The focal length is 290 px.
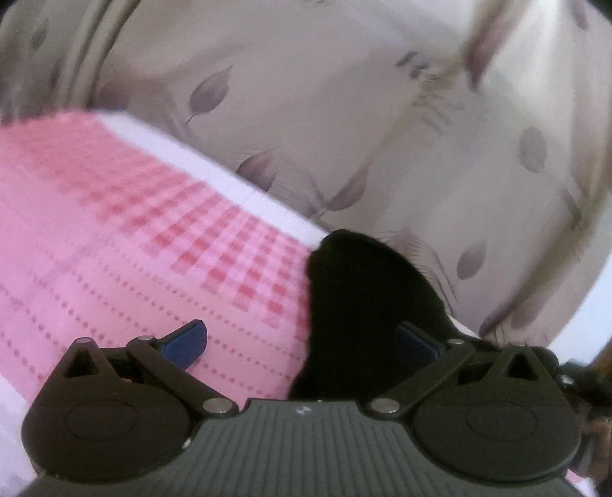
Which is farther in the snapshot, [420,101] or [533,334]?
[533,334]

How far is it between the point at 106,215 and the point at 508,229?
1.899 ft

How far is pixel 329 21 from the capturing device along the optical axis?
1.007 ft

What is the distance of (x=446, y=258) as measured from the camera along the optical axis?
0.453 m

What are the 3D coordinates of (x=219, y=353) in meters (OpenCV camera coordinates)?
(-0.056, 0.064, 0.174)

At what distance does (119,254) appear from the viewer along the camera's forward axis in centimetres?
18.1

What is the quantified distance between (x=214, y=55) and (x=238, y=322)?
38.3cm

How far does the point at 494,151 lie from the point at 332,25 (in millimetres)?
316

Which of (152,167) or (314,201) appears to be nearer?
(152,167)

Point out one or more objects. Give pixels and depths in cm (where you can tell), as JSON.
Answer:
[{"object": "small black garment", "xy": [363, 306]}, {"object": "pink checked bed sheet", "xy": [114, 248], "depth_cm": 18.2}]

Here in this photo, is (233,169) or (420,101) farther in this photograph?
(233,169)

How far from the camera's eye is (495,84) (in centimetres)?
31.4

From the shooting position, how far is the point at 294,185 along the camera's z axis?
1.387ft

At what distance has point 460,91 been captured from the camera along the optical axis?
12.81 inches

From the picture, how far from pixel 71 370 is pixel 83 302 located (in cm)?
9.6

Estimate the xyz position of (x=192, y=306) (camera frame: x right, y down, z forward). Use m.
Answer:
(-0.080, 0.037, 0.191)

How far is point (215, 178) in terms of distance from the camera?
0.379 metres

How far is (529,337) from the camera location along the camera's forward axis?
49.2 centimetres
